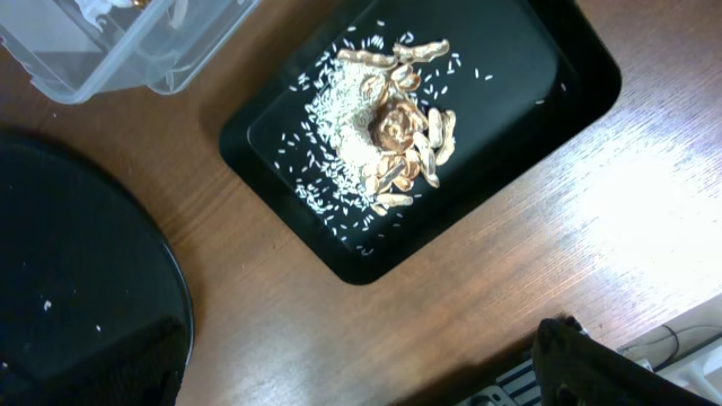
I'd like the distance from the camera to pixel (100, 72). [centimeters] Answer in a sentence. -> Relative to the camera, pixel (100, 72) sits at a depth of 22.5 centimeters.
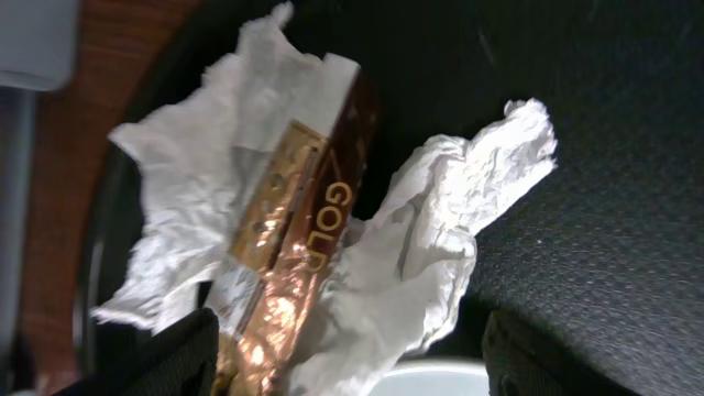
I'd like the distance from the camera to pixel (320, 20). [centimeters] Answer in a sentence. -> Relative to the camera, pixel (320, 20) sits at a depth of 14.4 centimeters.
